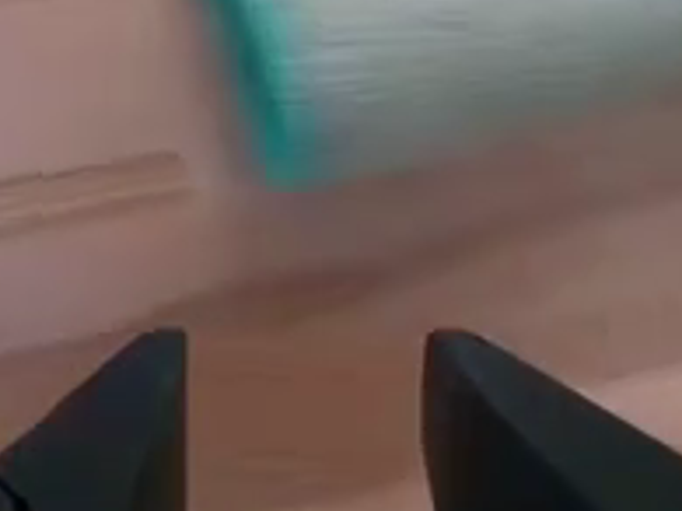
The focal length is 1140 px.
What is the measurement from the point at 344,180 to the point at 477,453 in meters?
0.123

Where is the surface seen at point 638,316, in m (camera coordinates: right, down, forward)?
(0.055, 0.011, 0.219)

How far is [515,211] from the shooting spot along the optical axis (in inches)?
8.52

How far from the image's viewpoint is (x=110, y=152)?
8.10 inches

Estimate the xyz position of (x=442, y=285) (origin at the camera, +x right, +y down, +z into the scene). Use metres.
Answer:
(0.018, 0.005, 0.214)

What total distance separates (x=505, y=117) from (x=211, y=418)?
78 millimetres

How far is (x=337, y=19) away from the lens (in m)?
0.211

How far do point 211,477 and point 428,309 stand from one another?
0.165 feet

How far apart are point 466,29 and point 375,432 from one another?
77mm

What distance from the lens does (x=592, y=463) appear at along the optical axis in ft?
0.262

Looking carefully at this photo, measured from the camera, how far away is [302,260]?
21.1 centimetres

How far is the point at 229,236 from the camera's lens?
0.685 feet

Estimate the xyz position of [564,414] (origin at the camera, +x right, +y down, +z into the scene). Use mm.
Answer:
(17, 12, 89)

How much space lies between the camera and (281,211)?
8.27 inches

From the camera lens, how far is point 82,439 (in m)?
0.079

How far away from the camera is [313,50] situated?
209 mm

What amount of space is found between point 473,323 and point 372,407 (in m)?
0.024

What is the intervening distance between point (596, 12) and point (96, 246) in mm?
104
